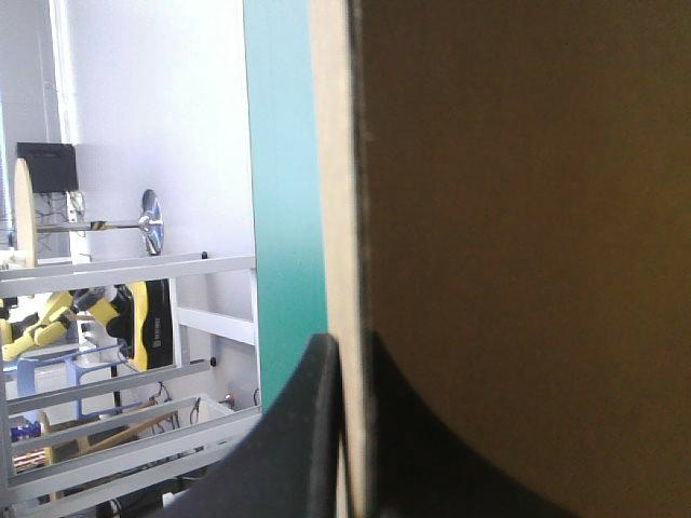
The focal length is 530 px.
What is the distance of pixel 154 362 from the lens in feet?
11.334

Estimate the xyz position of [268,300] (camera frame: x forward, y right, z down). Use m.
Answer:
(0.519, -0.071, 0.066)

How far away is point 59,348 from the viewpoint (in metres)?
4.201

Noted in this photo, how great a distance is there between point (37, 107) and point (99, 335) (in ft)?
6.787

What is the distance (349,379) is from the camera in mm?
99

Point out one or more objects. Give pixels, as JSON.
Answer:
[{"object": "brown cardboard box", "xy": [518, 216]}]

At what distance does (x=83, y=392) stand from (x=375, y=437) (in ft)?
10.725

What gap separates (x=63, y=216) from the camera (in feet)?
15.824

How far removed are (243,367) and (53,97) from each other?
342.4 centimetres

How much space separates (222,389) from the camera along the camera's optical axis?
115.65 inches

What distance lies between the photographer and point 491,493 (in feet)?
0.202

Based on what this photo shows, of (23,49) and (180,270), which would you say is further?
(23,49)

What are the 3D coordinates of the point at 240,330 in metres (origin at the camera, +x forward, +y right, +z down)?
(2.673, -0.506, 0.493)

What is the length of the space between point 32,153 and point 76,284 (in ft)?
10.451

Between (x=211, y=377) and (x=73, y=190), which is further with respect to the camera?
(x=73, y=190)

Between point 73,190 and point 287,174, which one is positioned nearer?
point 287,174

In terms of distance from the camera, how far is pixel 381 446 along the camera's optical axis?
0.243 ft

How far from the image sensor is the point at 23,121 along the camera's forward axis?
4.601 meters
